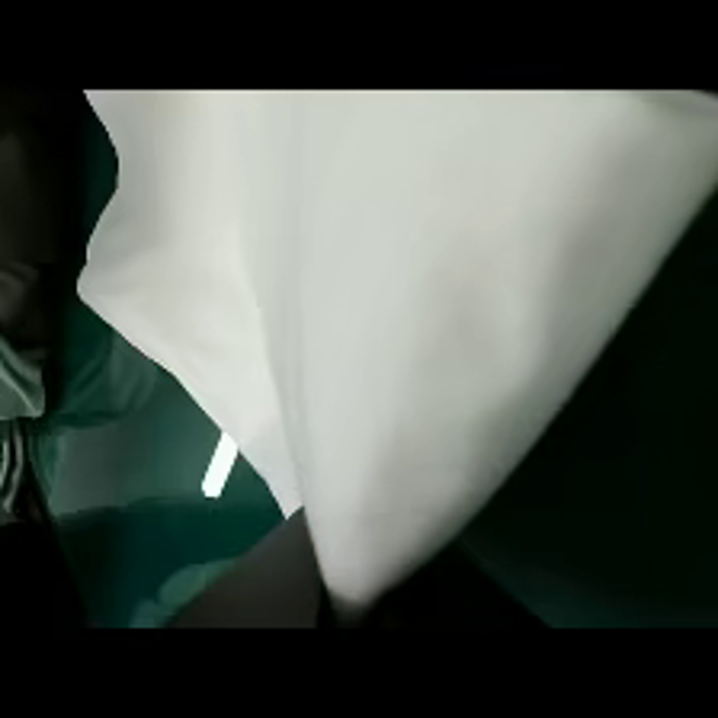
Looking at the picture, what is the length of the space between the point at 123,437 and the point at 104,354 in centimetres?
5.4

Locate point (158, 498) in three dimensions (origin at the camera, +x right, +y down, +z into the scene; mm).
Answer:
(-87, 56, 416)

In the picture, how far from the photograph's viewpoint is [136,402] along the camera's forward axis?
0.423 meters

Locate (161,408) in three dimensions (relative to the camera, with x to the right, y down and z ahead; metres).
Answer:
(-0.081, 0.005, 0.399)

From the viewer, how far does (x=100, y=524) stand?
495mm

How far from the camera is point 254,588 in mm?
116

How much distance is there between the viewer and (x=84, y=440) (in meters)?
0.498

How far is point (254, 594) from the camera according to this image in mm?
114

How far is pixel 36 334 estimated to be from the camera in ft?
1.716

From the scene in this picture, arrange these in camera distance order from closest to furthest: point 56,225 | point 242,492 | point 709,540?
point 709,540 → point 242,492 → point 56,225

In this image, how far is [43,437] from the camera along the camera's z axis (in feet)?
1.864

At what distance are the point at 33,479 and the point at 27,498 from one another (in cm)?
2.8

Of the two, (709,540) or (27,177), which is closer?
(709,540)

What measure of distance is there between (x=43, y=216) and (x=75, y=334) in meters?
0.078

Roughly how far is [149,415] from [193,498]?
0.061 meters

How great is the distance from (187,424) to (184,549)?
72mm

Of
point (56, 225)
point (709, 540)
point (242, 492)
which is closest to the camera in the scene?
point (709, 540)

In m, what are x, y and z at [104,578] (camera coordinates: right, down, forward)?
(-0.142, 0.123, 0.504)

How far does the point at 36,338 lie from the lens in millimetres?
524

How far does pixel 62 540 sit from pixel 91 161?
0.951ft

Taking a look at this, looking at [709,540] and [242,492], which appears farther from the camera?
[242,492]

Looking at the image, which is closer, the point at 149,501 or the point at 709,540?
the point at 709,540

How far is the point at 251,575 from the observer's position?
0.122m
